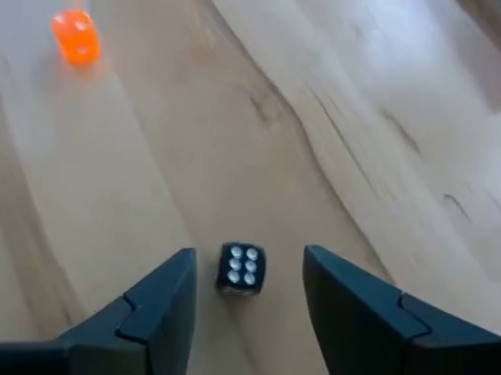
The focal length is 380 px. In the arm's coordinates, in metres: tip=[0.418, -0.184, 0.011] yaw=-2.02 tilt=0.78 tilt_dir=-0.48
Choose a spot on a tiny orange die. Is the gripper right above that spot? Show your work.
Tiny orange die: at (75, 33)
Spot straight below the gripper: (256, 272)
Offset right in the image ≈ -0.067 m
Offset up in the image ≈ 0.089 m
Image right, in the arm's axes = (cos(yaw), sin(yaw)) = (cos(-2.02), sin(-2.02)) = (-0.434, -0.901)
Image up, in the arm's axes = (-sin(yaw), cos(yaw)) = (0.901, -0.434)
Move = offset right × image right + offset up × image up = -0.067 × (-0.434, -0.901) + 0.089 × (0.901, -0.434) = (0.109, 0.022) m
Target = tip + move = (0.418, -0.184) + (0.109, 0.022) = (0.527, -0.162) m
Distance to move = √(0.109² + 0.022²) = 0.111 m
Lined up (within 0.02 m)? 0.111 ≥ 0.02, so no
